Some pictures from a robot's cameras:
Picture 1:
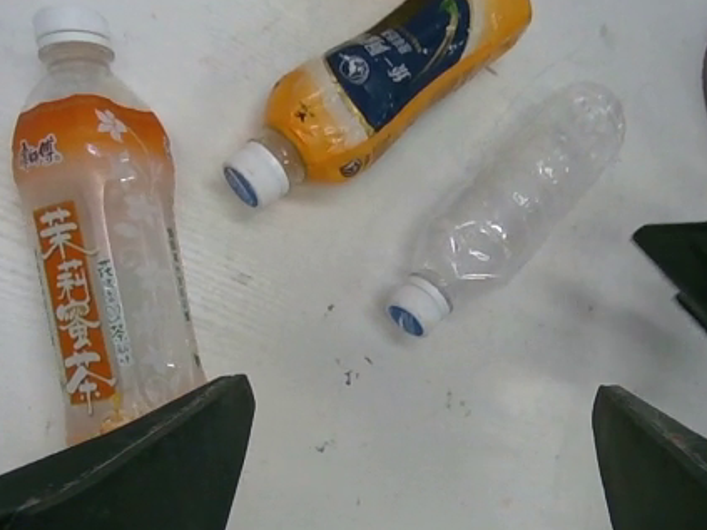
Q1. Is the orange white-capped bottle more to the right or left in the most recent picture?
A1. left

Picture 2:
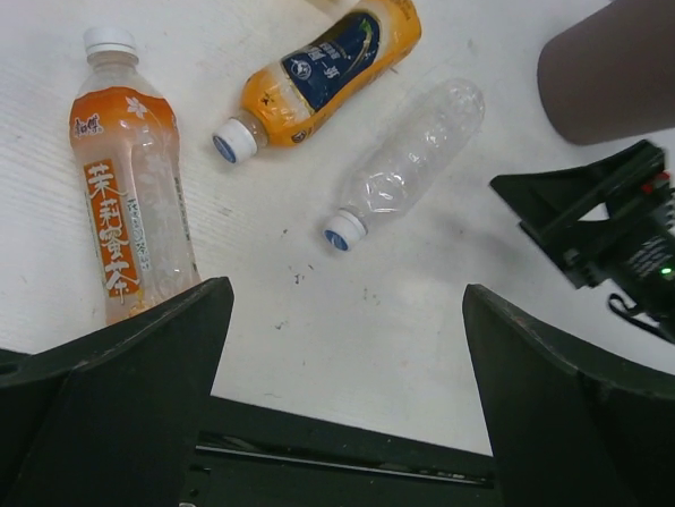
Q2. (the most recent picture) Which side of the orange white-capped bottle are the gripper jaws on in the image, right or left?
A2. right

